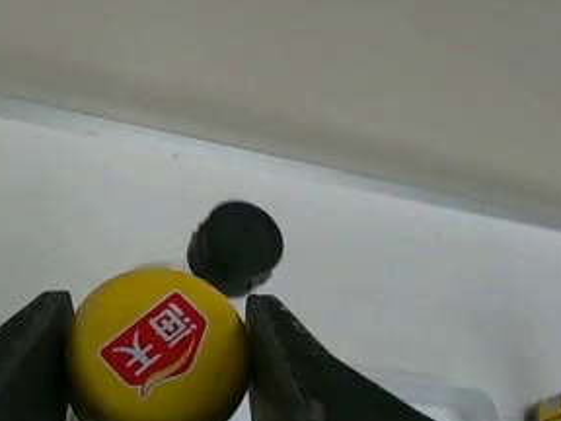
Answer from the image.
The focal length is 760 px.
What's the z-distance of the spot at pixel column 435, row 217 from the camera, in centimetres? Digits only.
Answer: 71
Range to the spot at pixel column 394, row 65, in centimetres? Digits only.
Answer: 61
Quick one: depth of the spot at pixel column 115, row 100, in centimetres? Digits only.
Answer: 61
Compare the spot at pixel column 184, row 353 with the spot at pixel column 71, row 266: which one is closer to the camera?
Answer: spot at pixel column 184, row 353
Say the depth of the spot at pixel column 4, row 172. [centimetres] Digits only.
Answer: 53
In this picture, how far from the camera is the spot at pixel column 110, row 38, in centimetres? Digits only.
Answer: 55
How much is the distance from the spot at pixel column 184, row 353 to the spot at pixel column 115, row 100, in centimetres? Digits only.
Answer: 51
